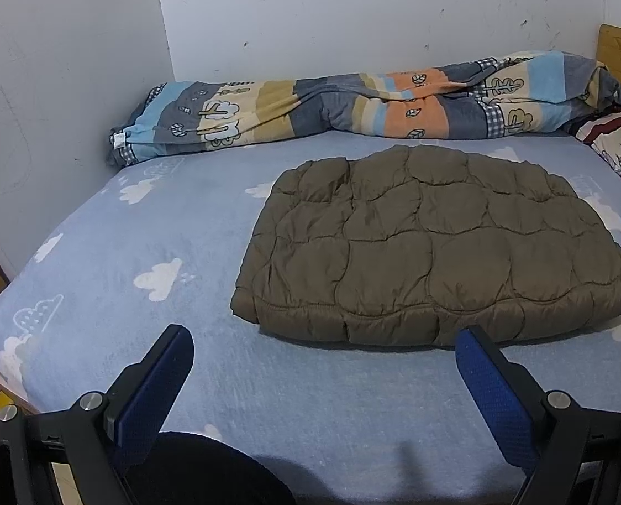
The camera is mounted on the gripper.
(1) How big is the depth gap between the rolled patchwork blanket at pixel [356, 100] and the quilted jacket at pixel [433, 244], in cm? Answer in JSON.
Solution: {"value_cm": 49.6}
(2) Give the depth of the blue cloud-print sheet at pixel [107, 261] relative to the camera. In cm, please. Answer in JSON.
Solution: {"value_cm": 58.7}
(3) what depth is the surface at [385, 86] at
In cm, please. Answer in JSON.
Solution: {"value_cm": 92.3}
(4) How far would I have to move to get from the quilted jacket at pixel [433, 244] to the rolled patchwork blanket at pixel [356, 100] in a straight line, in cm? Answer in JSON.
Solution: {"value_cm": 64.1}
(5) The blue cloud-print sheet at pixel [107, 261] is how far from the surface at [110, 153], in cm? Answer in JSON.
Solution: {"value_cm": 56.8}
(6) Can you tell me whether the surface at [110, 153] or the surface at [217, 430] is closer to the camera? Answer in JSON.
Solution: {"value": "surface at [217, 430]"}
(7) How far is the surface at [433, 75] from where the picture was taken, in cm? Answer in JSON.
Solution: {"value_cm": 92.0}
